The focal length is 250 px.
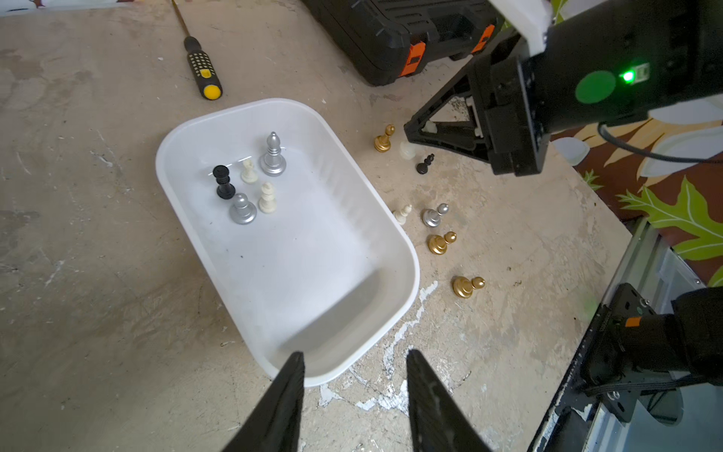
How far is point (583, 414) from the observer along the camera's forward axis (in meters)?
0.309

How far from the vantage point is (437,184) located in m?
0.385

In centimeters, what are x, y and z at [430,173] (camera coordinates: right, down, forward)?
(11.1, -6.9, 38.9)

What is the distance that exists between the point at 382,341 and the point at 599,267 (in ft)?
1.353

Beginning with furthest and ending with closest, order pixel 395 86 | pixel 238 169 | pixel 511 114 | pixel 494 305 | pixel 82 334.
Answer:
pixel 395 86
pixel 494 305
pixel 238 169
pixel 82 334
pixel 511 114

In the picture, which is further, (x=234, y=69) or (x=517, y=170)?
(x=234, y=69)

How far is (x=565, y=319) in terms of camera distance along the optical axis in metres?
0.361

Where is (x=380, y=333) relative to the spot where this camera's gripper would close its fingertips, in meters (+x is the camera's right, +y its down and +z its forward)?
(0.018, 0.035, 0.112)

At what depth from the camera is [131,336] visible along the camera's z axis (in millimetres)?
212

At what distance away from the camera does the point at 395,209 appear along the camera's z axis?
344 mm

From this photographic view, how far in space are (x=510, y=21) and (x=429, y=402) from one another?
0.171 metres

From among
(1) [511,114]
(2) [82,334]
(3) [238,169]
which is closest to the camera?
(1) [511,114]

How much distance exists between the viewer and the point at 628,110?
12.9 centimetres

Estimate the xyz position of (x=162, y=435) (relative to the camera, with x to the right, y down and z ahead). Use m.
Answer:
(-0.152, 0.154, 0.195)

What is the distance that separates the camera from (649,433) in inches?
12.77

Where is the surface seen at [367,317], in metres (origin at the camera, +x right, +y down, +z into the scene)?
(0.009, 0.093, 0.263)

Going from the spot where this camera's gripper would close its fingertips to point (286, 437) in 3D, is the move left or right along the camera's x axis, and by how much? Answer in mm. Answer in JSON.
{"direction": "left", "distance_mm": 21}

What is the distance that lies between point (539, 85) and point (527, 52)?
0.019 meters

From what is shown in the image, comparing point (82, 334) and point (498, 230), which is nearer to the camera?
point (82, 334)

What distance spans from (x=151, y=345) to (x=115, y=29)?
371 mm

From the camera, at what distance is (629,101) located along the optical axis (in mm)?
126

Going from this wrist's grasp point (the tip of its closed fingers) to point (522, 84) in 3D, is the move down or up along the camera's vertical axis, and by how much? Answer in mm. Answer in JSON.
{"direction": "up", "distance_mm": 117}

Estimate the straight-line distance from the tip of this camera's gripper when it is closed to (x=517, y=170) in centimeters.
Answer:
14.0

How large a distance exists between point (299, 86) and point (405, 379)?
387mm

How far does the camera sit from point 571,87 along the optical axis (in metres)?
0.134

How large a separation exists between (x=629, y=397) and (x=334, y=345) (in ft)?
1.311

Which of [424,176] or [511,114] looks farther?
[424,176]
